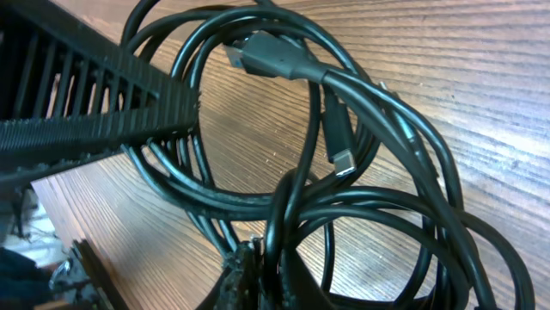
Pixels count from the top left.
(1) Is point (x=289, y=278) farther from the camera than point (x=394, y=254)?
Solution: No.
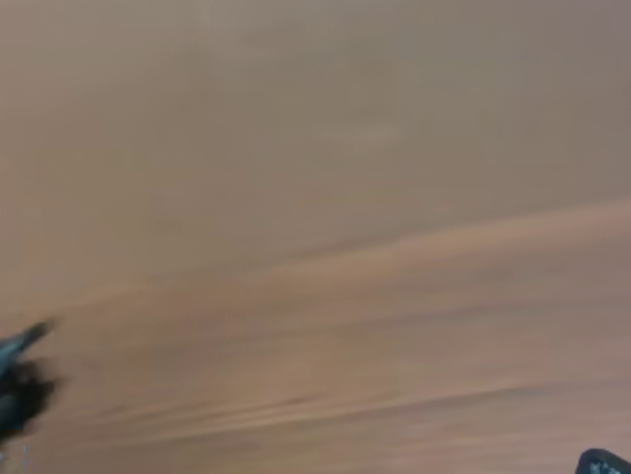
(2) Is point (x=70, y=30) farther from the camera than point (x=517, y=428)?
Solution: Yes.
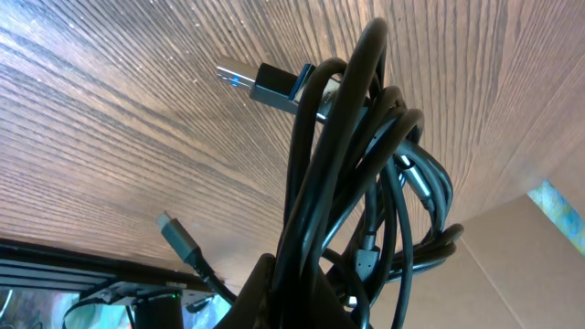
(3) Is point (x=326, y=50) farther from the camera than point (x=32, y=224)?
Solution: No.
